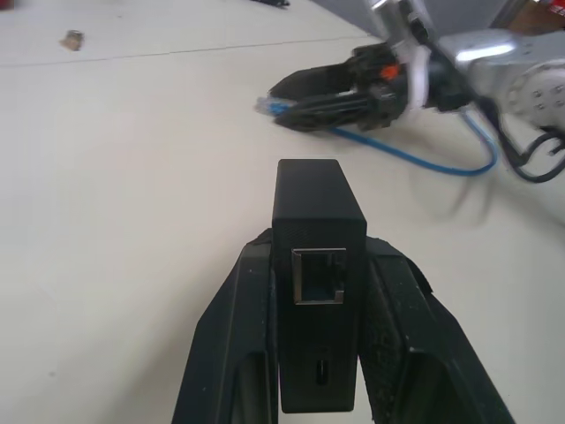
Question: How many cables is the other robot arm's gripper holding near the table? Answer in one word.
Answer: One

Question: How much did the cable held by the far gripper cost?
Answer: Can't tell from the photo.

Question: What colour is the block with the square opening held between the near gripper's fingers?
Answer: The block is black.

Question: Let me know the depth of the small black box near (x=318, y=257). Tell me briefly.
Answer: About 2.8 in from the camera.

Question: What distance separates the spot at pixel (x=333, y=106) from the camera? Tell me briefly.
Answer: Roughly 10.8 in.

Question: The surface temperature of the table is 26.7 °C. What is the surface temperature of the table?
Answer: 26.7 °C

